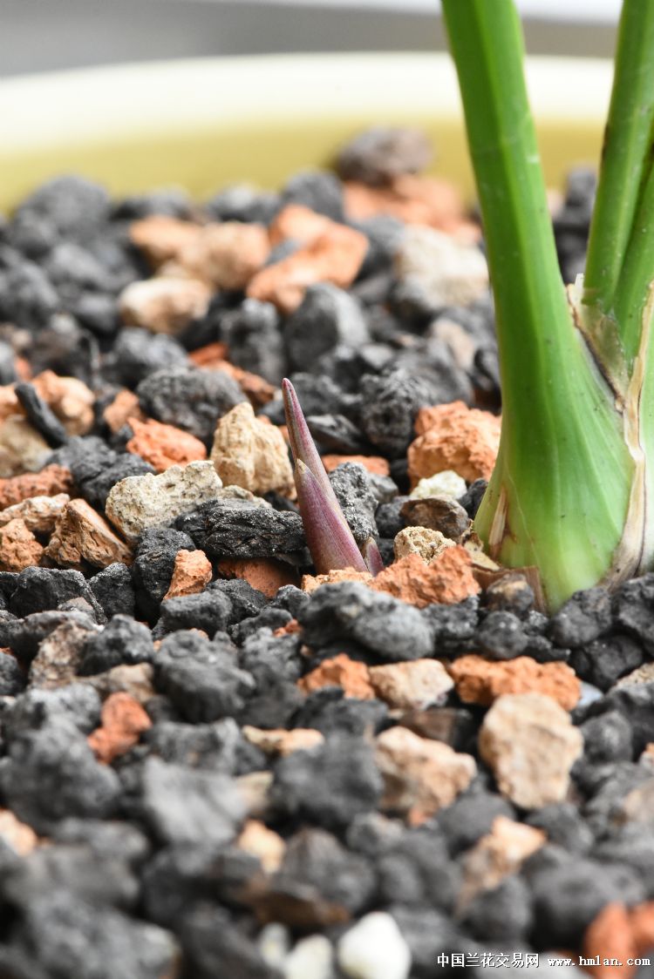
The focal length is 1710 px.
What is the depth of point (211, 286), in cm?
26.8
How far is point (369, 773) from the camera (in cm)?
15.7
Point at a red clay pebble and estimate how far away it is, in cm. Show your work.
Position in the image: (513, 679)
Endpoints: (450, 676), (581, 685)
Size in the image = √((581 − 450)² + (685 − 676)²) = 131 px
True size ≈ 1.3 cm
Depth = focal length × true size ÷ size in the image = 1710 × 1.3 ÷ 131 = 17.0 cm
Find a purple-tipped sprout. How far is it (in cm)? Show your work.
Position in the image: (323, 502)
Endpoints: (282, 381), (346, 566)
Size in the image = √((346 − 282)² + (566 − 381)²) = 196 px
True size ≈ 2.1 cm
Depth = focal length × true size ÷ size in the image = 1710 × 2.1 ÷ 196 = 18.3 cm
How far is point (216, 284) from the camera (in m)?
0.268
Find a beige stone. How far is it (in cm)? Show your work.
Position in the image: (160, 497)
Endpoints: (108, 517), (218, 475)
Size in the image = √((218 − 108)² + (517 − 475)²) = 118 px
True size ≈ 1.4 cm
Depth = focal length × true size ÷ size in the image = 1710 × 1.4 ÷ 118 = 20.3 cm
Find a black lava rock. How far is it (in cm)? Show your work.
Position in the image: (365, 622)
Endpoints: (303, 609), (432, 638)
Size in the image = √((432 − 303)² + (638 − 609)²) = 132 px
True size ≈ 1.3 cm
Depth = focal length × true size ÷ size in the image = 1710 × 1.3 ÷ 132 = 16.8 cm
